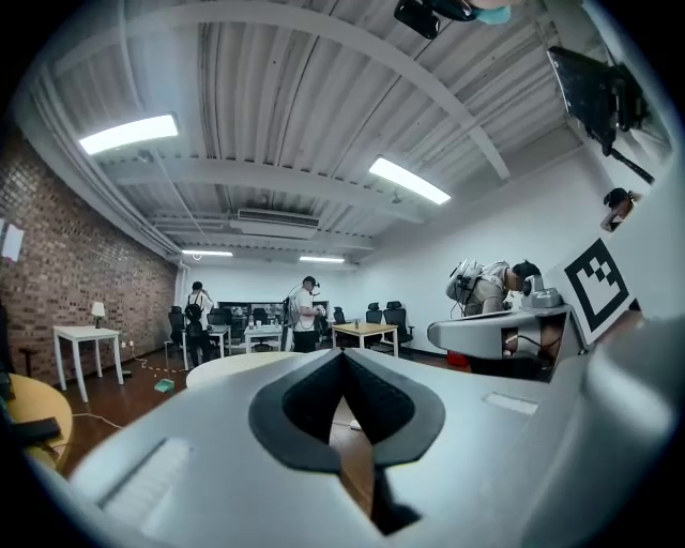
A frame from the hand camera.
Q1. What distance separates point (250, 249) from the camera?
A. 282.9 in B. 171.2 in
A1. B

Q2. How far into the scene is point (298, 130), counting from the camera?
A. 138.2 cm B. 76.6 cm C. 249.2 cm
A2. A

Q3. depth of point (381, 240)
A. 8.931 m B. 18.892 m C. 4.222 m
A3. C

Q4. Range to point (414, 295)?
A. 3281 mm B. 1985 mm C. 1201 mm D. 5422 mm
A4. A

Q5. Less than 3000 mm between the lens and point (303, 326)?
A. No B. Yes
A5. B

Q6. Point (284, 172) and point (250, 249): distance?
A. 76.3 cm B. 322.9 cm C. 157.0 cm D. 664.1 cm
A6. B

